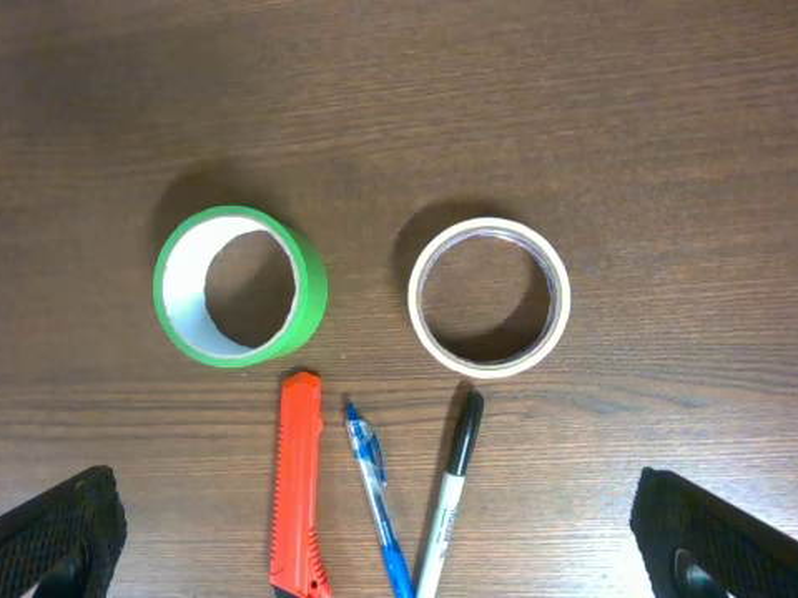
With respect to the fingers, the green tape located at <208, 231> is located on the left.
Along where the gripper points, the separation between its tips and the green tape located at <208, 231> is 0.230 metres.
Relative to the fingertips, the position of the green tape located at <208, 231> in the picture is higher.
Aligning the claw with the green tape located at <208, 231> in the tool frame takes 0.103 metres to the left and 0.025 metres down.
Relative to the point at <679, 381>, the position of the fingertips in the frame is lower.
